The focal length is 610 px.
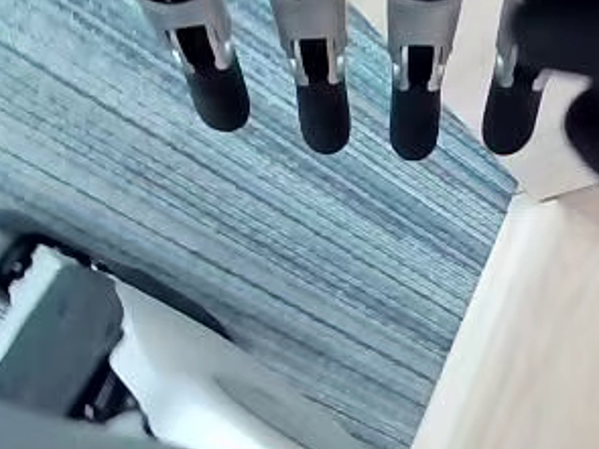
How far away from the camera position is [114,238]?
1.517 ft

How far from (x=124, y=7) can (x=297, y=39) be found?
1.243 feet

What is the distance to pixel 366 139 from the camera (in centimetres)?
52.9

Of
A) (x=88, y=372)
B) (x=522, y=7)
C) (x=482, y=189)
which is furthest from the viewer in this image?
(x=482, y=189)

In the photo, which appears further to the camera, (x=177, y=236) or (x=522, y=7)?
(x=177, y=236)

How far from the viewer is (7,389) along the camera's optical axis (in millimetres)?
294

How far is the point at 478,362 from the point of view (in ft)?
1.57

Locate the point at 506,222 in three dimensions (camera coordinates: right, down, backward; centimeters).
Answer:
(19.3, -0.3, -55.0)

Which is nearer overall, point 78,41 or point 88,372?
point 88,372

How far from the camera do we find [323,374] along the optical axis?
48.9cm

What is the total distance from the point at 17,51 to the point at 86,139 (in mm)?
71

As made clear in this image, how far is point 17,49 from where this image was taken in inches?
18.30

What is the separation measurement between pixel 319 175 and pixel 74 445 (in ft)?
1.41

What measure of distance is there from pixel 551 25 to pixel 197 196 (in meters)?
0.44

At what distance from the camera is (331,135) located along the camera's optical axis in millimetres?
180

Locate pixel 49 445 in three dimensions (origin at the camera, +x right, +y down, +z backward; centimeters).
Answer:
(-3.4, 3.1, -9.1)

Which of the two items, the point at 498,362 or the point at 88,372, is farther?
the point at 498,362

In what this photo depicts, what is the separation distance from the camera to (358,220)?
20.32 inches

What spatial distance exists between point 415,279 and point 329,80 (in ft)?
1.25

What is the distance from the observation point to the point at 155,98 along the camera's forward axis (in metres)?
0.48

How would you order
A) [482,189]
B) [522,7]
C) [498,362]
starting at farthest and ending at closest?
[482,189]
[498,362]
[522,7]

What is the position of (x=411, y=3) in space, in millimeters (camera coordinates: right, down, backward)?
(24, -46, -129)

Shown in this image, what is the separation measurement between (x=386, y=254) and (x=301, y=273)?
7.7cm
